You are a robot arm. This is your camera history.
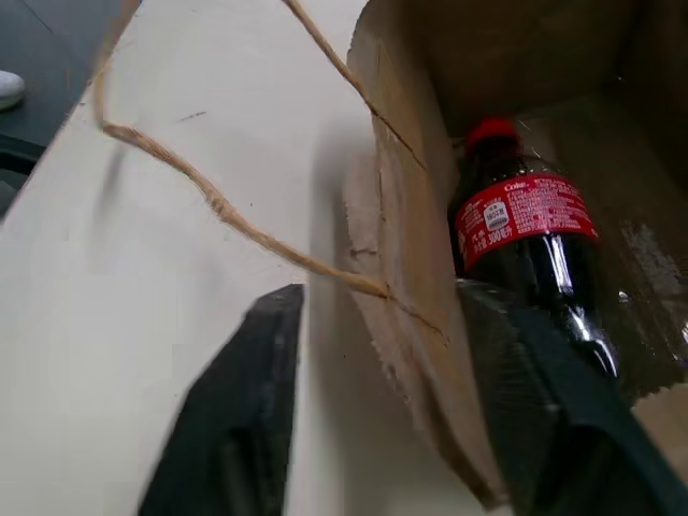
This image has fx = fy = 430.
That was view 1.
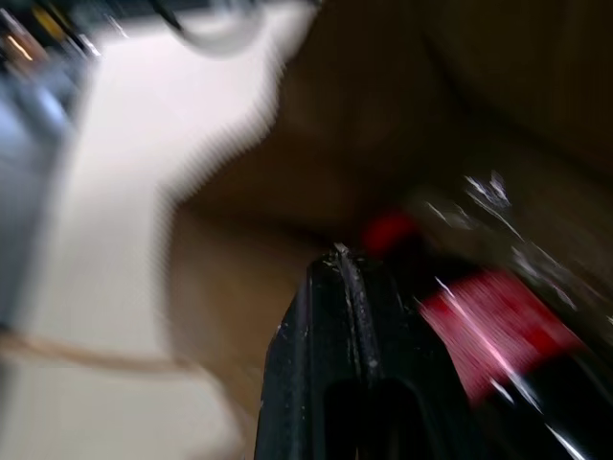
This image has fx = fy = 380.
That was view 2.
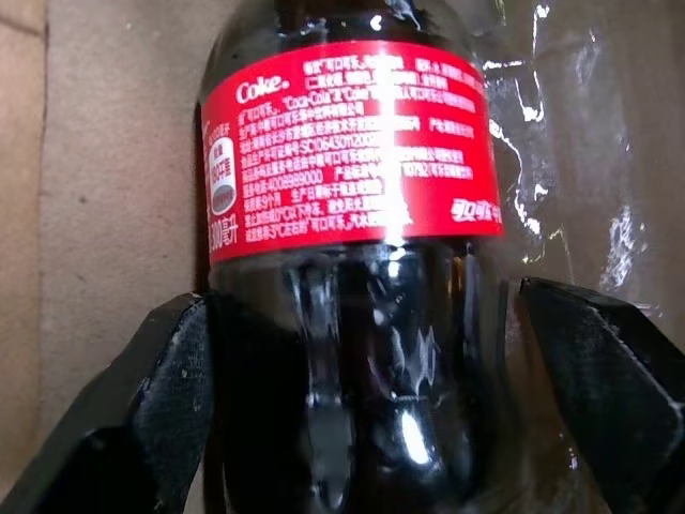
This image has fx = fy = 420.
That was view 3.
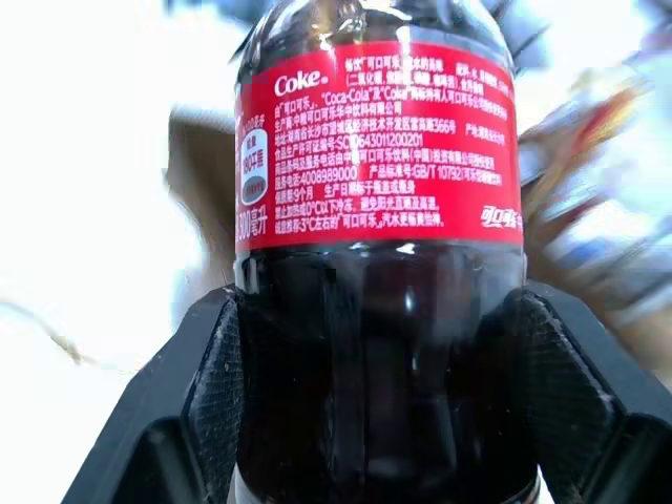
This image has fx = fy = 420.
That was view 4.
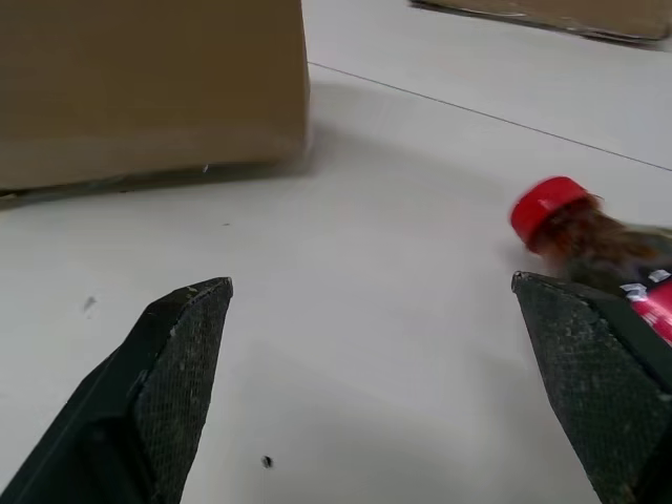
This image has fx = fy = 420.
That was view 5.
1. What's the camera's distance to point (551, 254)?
136 mm from the camera.
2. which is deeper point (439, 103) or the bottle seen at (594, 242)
That's point (439, 103).
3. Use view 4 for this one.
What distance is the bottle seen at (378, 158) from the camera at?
Close to 71 mm.
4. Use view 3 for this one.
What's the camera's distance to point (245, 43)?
I'd estimate 86 mm.
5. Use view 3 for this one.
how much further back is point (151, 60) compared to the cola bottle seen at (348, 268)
About 29 mm further away.
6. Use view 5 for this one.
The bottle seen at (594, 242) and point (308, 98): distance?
It's about 133 mm.
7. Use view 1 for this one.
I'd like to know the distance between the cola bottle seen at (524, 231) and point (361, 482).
113 mm or so.
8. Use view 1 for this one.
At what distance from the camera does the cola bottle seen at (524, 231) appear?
It's about 169 mm away.
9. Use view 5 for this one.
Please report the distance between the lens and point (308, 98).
193 mm from the camera.
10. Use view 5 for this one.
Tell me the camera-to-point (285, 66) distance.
Approximately 177 mm.
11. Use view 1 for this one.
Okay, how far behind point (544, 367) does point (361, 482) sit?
By about 80 mm.
